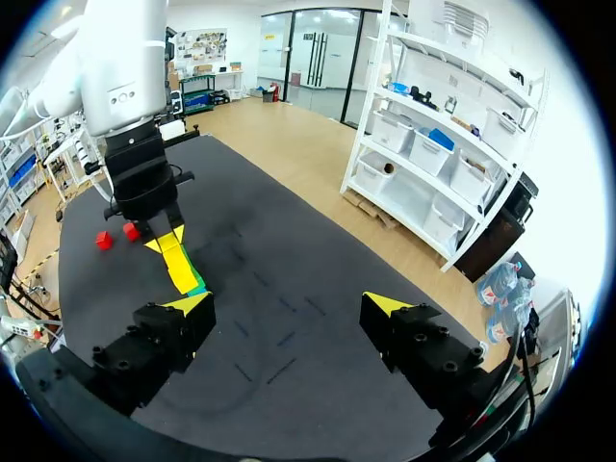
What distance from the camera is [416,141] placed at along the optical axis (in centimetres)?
105.2

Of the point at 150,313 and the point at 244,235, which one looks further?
the point at 244,235

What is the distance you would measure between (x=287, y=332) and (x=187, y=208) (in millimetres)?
359

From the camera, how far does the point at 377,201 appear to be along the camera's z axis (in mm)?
1495

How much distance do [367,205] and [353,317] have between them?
55.24 inches

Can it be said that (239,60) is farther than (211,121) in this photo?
Yes

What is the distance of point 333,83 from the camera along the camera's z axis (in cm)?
282.0

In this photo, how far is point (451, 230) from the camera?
113.2 centimetres

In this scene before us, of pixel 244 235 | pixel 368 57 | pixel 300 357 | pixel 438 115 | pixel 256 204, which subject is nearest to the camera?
pixel 300 357

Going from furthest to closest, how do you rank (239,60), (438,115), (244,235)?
(239,60) → (438,115) → (244,235)

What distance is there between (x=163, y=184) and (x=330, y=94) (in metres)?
3.677

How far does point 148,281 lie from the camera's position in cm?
30.3

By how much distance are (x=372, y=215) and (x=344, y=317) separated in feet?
4.561

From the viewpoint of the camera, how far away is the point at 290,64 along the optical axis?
3.044m

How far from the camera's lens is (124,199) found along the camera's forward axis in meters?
0.149

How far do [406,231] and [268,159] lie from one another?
1.497m

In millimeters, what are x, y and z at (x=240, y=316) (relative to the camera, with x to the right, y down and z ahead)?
(-88, 149, 297)

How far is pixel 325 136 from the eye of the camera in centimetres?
260.8

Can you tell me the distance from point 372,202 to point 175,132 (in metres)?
2.233

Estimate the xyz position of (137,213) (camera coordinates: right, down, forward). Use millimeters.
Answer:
(-159, -11, 160)

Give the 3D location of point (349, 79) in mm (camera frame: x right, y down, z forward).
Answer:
(871, -2288, 2534)

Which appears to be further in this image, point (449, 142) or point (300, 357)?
point (449, 142)

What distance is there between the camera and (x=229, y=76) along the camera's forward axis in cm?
318.7
